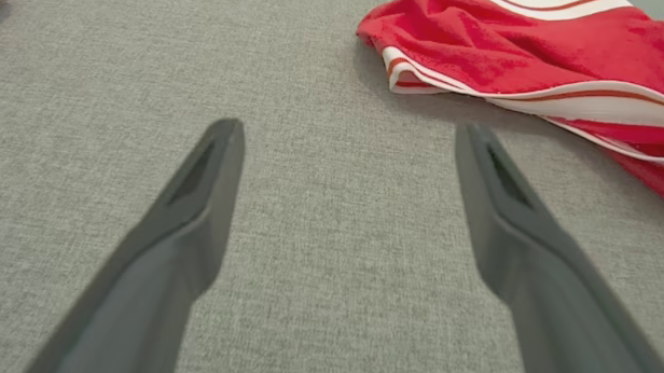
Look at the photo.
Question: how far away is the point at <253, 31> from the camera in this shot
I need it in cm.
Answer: Around 29.9 cm.

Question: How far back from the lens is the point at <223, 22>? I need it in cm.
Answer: That's 30.3 cm.

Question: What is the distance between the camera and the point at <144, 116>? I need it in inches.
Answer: Close to 9.4 in.

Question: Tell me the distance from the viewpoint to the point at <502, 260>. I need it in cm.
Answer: Around 8.1 cm.

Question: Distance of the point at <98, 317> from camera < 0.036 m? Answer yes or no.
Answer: no

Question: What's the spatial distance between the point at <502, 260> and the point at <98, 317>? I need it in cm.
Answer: Just about 5.7 cm.

